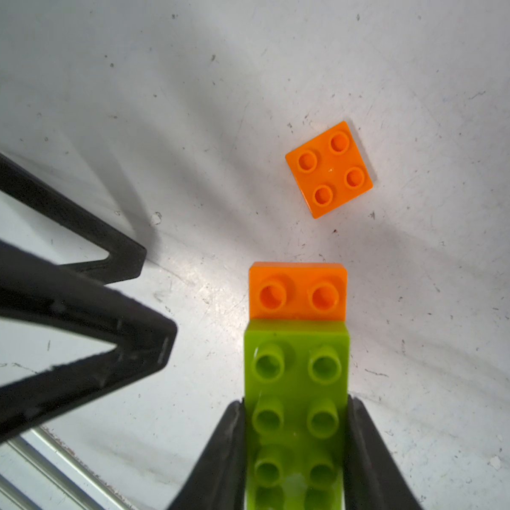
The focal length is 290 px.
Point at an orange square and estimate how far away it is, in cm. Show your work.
Location: (329, 169)
Endpoints: (298, 185), (360, 155)
Apparent span = √((360 - 298)² + (185 - 155)²) = 69 px
Actual span ≈ 3.2 cm
Distance from the camera = focal length · actual span / apparent span = 290 · 3.2 / 69 = 13.4 cm
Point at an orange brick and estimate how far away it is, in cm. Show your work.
Location: (297, 291)
Endpoints: (249, 290), (346, 293)
Apparent span = √((346 - 249)² + (293 - 290)²) = 97 px
Actual span ≈ 3.1 cm
Distance from the camera = focal length · actual span / apparent span = 290 · 3.1 / 97 = 9.3 cm
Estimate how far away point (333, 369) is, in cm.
8.4
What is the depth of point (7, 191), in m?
0.107
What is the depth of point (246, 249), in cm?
14.9
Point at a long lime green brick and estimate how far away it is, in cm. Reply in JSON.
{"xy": [297, 397], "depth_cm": 8.4}
